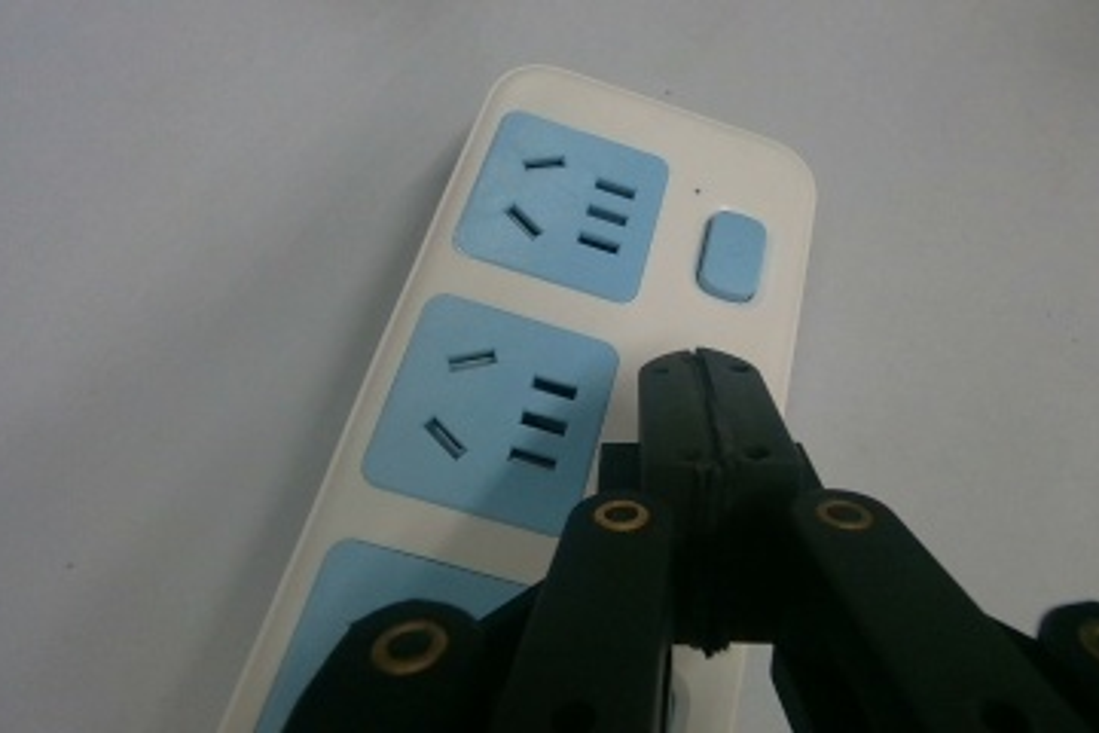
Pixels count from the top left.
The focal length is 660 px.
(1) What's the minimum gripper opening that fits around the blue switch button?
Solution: Roughly 0.5 inches.
